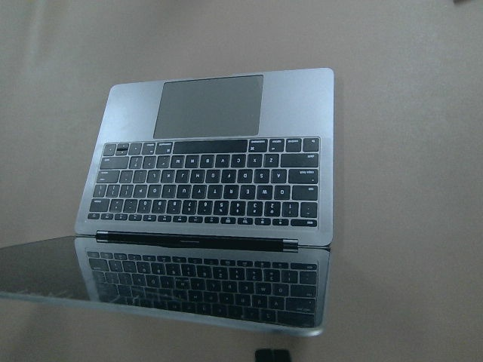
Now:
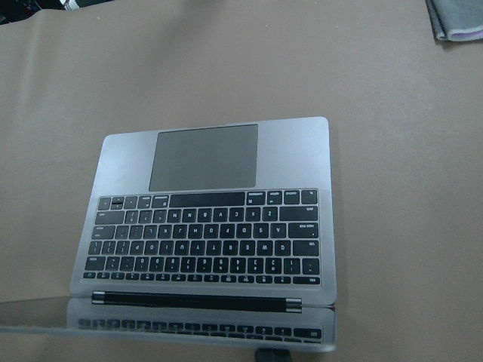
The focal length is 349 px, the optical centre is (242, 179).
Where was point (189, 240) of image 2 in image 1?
[191, 185]
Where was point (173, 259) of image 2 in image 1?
[175, 201]
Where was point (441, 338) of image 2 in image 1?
[434, 279]
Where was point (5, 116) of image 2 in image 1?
[14, 67]
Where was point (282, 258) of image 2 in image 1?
[281, 202]
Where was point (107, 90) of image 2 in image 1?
[115, 42]
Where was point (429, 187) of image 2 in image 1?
[431, 137]
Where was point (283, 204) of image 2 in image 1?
[284, 151]
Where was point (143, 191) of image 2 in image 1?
[147, 138]
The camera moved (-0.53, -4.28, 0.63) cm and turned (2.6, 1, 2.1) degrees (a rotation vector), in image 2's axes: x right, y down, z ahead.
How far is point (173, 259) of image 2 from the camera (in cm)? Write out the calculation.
In image 1: (175, 201)
Lens distortion: small
With the camera's turn undone = (175, 201) rotated by (-2.6, -1, -2.1) degrees = (170, 220)
Parallax in y = 220 - 259 = -39 px
Pixels from centre = 220 - 179 = 41 px
Depth = (focal length * move down - pixels from centre * move ahead) / parallax = (349 * (-4.28) - 41 * 0.63) / (-39) = (-1493.72 - 25.83) / (-39) = -1519.55 / (-39) = 39.0 cm
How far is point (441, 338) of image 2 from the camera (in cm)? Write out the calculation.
In image 1: (434, 279)
Lens distortion: small
With the camera's turn undone = (434, 279) rotated by (-2.6, -1, -2.1) degrees = (433, 288)
Parallax in y = 288 - 338 = -50 px
Pixels from centre = 288 - 179 = 109 px
Depth = (focal length * move down - pixels from centre * move ahead) / parallax = (349 * (-4.28) - 109 * 0.63) / (-50) = (-1493.72 - 68.67) / (-50) = -1562.39 / (-50) = 31.2 cm
